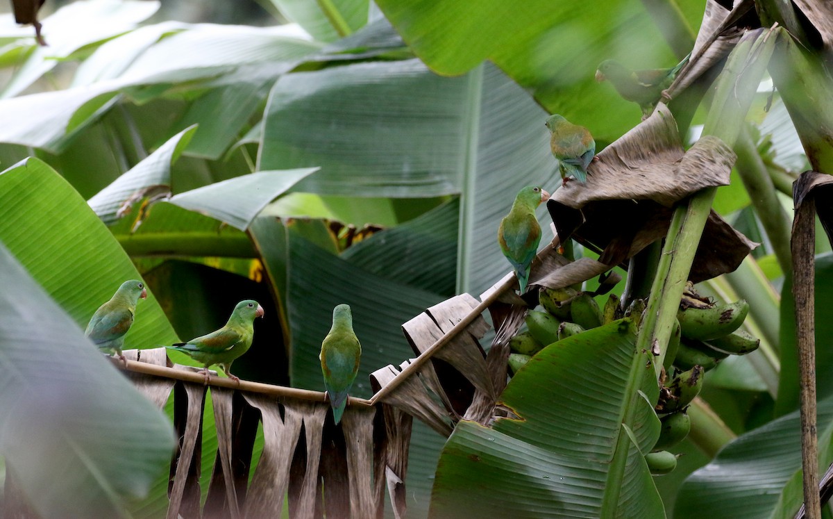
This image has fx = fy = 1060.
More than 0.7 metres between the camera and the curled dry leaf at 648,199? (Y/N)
Y
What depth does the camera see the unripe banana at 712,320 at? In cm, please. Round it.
Its depth is about 160 centimetres.
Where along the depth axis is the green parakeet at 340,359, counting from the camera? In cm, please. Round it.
Maybe 159 centimetres.
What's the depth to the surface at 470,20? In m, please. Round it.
Its depth is about 2.16 metres.
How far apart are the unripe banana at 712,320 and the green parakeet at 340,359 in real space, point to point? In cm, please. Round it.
56 centimetres or so.
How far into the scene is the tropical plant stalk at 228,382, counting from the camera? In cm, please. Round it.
I'd say 157 centimetres.
